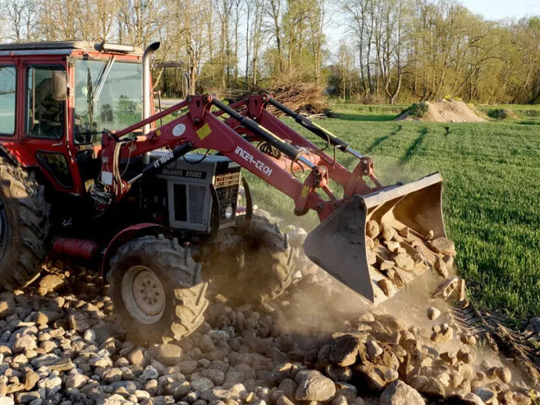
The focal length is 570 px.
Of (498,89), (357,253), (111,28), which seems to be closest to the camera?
(357,253)

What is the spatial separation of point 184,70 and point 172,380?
335cm

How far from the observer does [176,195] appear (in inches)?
234

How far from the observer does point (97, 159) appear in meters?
6.26

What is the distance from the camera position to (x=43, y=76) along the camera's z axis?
6118 millimetres

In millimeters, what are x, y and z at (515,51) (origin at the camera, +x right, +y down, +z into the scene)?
(28817, -17822, 67914)

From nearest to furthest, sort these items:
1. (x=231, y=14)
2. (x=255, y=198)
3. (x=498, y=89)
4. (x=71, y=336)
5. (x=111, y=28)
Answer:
1. (x=71, y=336)
2. (x=255, y=198)
3. (x=111, y=28)
4. (x=231, y=14)
5. (x=498, y=89)

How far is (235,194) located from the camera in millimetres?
6136

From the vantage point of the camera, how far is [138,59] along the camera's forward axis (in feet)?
22.1

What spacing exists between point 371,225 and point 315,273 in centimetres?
244

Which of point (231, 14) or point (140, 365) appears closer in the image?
point (140, 365)

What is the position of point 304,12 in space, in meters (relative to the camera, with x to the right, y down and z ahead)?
(3.26, -17.83, 52.92)

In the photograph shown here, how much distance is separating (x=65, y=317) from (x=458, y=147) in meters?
21.4

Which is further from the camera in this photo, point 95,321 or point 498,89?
point 498,89

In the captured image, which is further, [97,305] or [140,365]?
[97,305]

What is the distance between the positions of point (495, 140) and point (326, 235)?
26.4 m

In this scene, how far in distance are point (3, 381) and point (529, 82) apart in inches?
3217

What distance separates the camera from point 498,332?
6282 mm

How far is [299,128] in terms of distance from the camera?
90.2ft

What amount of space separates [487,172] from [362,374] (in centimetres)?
1393

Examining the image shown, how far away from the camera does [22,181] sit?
19.7 ft

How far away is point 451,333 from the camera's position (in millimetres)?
5801

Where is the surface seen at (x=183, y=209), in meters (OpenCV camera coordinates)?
(-0.91, 0.08, 5.92)
